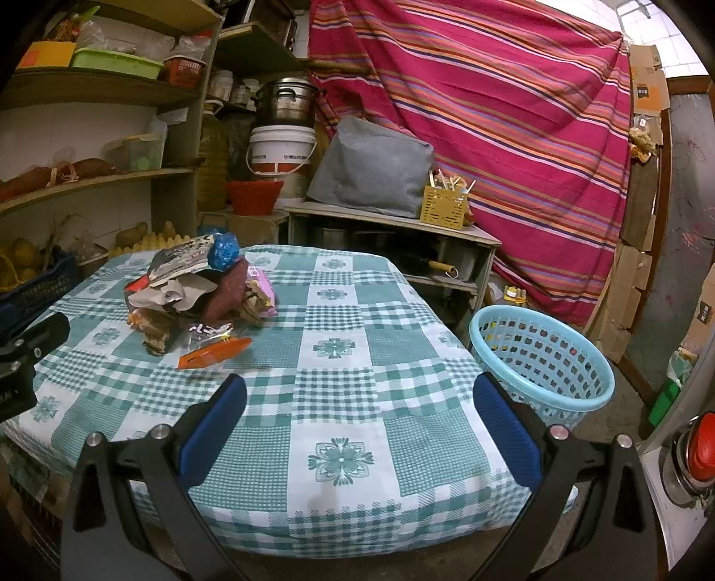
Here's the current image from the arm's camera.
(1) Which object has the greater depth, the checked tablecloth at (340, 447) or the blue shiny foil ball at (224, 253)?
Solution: I'd go with the blue shiny foil ball.
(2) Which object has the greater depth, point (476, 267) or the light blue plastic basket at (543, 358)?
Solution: I'd go with point (476, 267).
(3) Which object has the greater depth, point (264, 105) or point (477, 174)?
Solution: I'd go with point (477, 174).
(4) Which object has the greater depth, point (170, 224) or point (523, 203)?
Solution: I'd go with point (523, 203).
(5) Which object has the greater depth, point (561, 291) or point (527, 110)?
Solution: I'd go with point (561, 291).
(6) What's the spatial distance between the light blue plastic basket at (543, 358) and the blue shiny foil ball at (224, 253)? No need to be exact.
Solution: Somewhere around 55 centimeters.
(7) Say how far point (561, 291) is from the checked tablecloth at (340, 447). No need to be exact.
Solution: Around 154 centimeters, point to point.
